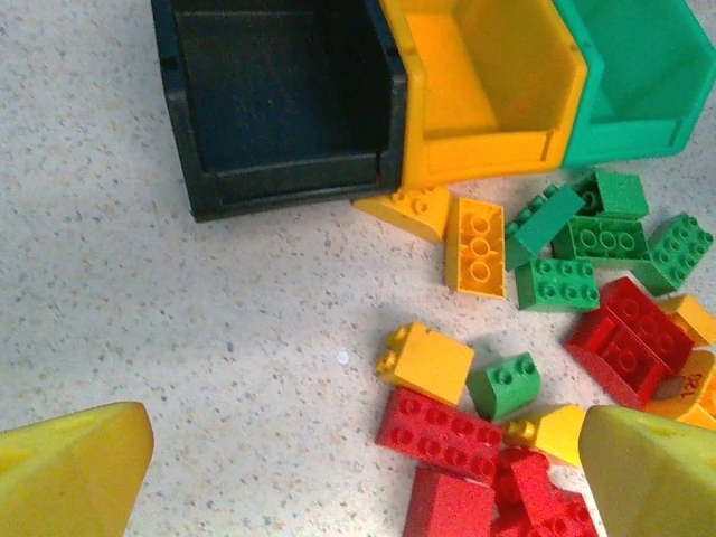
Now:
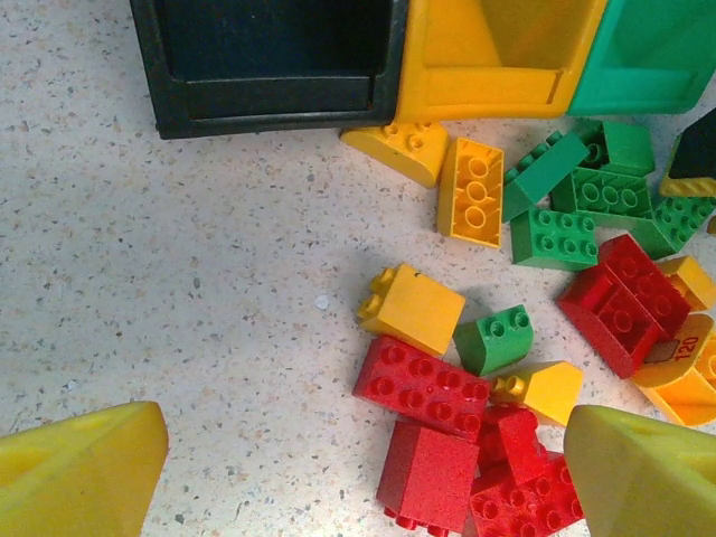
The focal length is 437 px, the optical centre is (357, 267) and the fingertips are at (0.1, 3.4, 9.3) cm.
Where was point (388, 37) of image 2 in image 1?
[390, 121]
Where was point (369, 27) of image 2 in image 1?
[373, 110]
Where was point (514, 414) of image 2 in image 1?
[526, 457]
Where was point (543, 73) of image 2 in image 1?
[534, 134]
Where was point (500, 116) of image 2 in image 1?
[498, 175]
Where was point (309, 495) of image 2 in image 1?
out of view
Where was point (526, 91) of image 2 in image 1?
[520, 151]
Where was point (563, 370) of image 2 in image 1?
[571, 413]
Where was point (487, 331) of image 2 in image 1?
[496, 379]
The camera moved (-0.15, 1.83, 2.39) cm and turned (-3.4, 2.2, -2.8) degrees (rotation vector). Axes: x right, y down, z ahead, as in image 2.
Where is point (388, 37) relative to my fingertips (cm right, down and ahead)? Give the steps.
Same point in image 1: (390, 121)
Lens distortion: small
Corrected for the turn = (390, 121) rotated by (3.4, -2.2, 2.8) degrees = (382, 93)
Disparity in y = 93 - 37 = 56 px
Pixels from centre = 93 - 267 = -174 px
Depth = (focal length · move down - pixels from centre · move ahead) / disparity = (437 · 1.83 - (-174) · 2.39) / 56 = (799.71 - (-415.86)) / 56 = 1215.57 / 56 = 21.7 cm
Right of the camera = (x - centre x) · depth / focal length = (388 - 357) · 21.7 / 437 = 1.5 cm
Down from the camera = (y - centre y) · depth / focal length = (37 - 267) · 21.7 / 437 = -11.4 cm
From the fingertips = (right, down, depth) - fingertips = (1.5, -11.4, 21.7) - (0.1, 3.4, 9.3) = (1.4, -14.8, 12.4) cm
Is that point where the fingertips would close? no
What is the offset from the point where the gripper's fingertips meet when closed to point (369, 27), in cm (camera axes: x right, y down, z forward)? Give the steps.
Same point in image 1: (373, 110)
Lens distortion: small
Corrected for the turn = (373, 110) rotated by (3.4, -2.2, 2.8) degrees = (365, 81)
Disparity in y = 81 - 27 = 54 px
Pixels from centre = 81 - 267 = -186 px
Depth = (focal length · move down - pixels from centre · move ahead) / disparity = (437 · 1.83 - (-186) · 2.39) / 54 = (799.71 - (-444.54)) / 54 = 1244.25 / 54 = 23.0 cm
Right of the camera ≈ 0.6 cm
Down from the camera ≈ -12.8 cm
From the fingertips = (right, down, depth) - fingertips = (0.6, -12.8, 23.0) - (0.1, 3.4, 9.3) = (0.5, -16.2, 13.7) cm
Is that point where the fingertips would close? no
